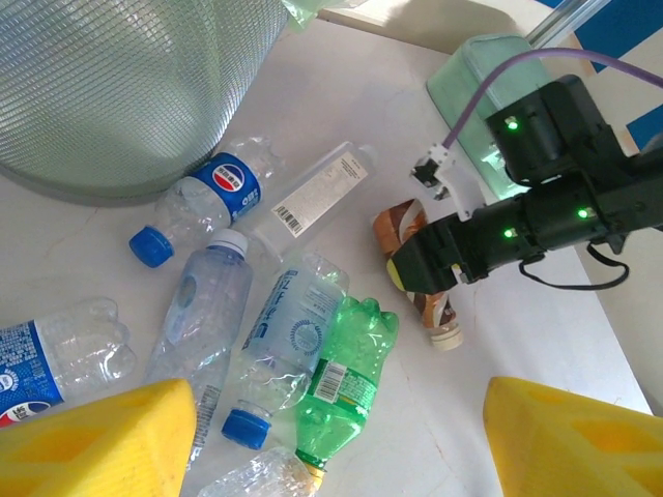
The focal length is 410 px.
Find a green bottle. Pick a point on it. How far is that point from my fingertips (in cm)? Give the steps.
Where the fingertips would meet: pixel (338, 399), depth ≈ 9.4 cm
Green bottle: pixel (335, 408), depth ≈ 31.6 cm
Forward = object depth − fingertip depth = 31.6 − 9.4 = 22.2 cm
Right of the fingertips ≈ 0.1 cm
Down from the fingertips ≈ 9.0 cm
Straight-line distance = √(forward² + right² + down²) = √(22.2² + 0.1² + 9.0²) = 24.0 cm
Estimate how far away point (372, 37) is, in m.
0.641
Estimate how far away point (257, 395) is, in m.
0.303
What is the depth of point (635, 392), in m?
0.618
